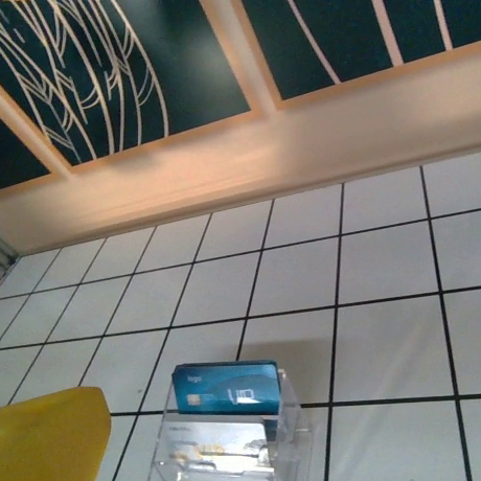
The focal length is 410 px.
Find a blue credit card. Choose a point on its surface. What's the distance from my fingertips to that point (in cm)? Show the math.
Where the fingertips would meet: at (310, 407), depth ≈ 9.3 cm
Blue credit card: at (244, 387), depth ≈ 30.4 cm
Forward = object depth - fingertip depth = 30.4 - 9.3 = 21.1 cm
Right of the fingertips ≈ -4.4 cm
Down from the fingertips ≈ 6.3 cm
Distance = sqrt(forward^2 + right^2 + down^2) = sqrt(21.1^2 + (-4.4)^2 + 6.3^2) = 22.5 cm
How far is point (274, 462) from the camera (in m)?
0.28
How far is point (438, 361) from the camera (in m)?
0.33
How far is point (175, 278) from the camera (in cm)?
53.0
